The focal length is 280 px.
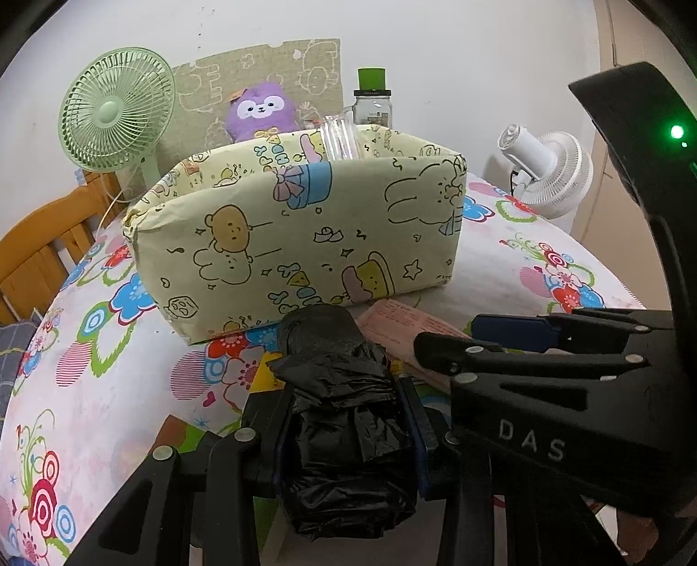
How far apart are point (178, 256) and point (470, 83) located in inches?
32.35

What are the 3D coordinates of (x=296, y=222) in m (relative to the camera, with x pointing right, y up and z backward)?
(-0.025, 0.030, -0.135)

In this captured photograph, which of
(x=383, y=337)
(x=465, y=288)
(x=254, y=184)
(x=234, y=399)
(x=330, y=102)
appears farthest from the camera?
(x=330, y=102)

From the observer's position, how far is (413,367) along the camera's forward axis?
14.5 centimetres

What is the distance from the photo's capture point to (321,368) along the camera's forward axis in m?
0.086

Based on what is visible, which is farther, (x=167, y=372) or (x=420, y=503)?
(x=167, y=372)

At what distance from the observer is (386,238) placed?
0.158 m

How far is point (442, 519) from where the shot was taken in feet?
0.274

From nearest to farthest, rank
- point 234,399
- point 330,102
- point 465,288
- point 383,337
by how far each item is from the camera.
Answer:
point 234,399 → point 383,337 → point 465,288 → point 330,102

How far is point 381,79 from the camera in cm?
42.6

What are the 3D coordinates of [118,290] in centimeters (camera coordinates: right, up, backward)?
(-25.0, -0.1, -23.1)

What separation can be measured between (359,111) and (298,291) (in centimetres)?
45.7

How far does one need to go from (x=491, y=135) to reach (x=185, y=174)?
0.828m

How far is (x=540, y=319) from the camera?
12.0 centimetres

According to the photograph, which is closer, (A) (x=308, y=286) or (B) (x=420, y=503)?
(B) (x=420, y=503)

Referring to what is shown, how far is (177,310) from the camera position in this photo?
0.143 meters

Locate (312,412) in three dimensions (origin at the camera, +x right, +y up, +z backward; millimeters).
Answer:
(-10, -37, -74)

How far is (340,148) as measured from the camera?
0.723ft

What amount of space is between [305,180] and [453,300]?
0.131 meters

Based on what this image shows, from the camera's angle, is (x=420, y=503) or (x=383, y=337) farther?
(x=383, y=337)

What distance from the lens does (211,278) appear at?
13.5cm

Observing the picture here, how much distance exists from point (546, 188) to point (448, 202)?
661 millimetres

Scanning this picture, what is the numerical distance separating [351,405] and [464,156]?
0.832 meters
